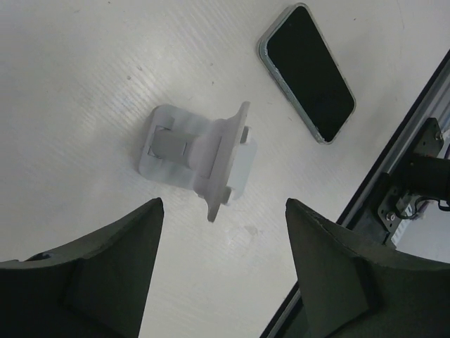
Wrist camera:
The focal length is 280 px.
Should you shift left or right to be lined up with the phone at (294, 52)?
Right.
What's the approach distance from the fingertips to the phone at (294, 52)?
19.4 cm.
